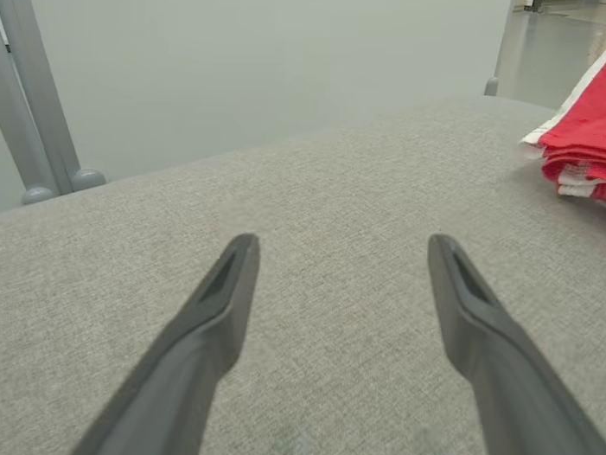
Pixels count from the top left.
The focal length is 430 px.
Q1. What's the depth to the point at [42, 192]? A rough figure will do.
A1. 58 cm

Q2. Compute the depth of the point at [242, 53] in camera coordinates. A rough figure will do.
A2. 66 cm

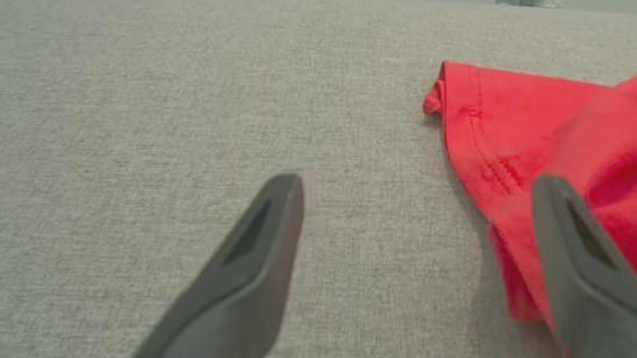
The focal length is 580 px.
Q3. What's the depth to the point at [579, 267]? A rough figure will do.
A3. 8 cm

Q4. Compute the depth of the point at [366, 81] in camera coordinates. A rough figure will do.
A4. 30 cm

